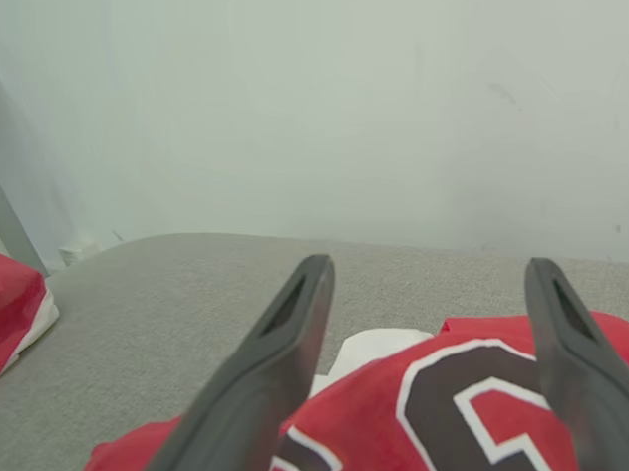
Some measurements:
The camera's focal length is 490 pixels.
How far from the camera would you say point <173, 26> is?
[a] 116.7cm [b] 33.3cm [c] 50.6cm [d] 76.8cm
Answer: d
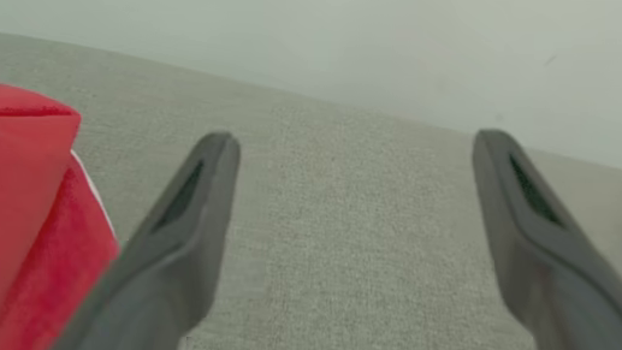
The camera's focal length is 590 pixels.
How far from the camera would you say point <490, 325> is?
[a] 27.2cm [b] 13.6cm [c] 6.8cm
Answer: a
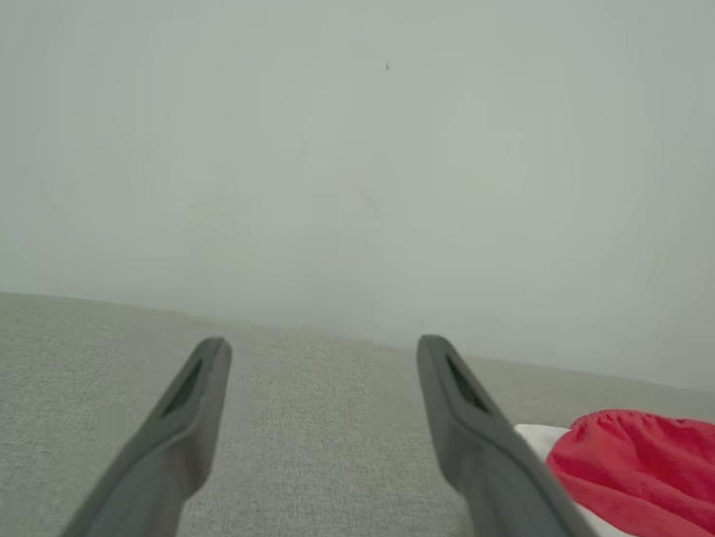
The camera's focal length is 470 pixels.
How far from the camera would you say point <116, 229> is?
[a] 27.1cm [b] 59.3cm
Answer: b
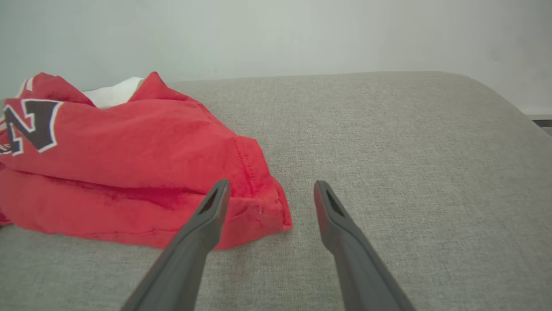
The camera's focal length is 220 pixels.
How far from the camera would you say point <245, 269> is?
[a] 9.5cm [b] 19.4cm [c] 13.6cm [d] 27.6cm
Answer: c
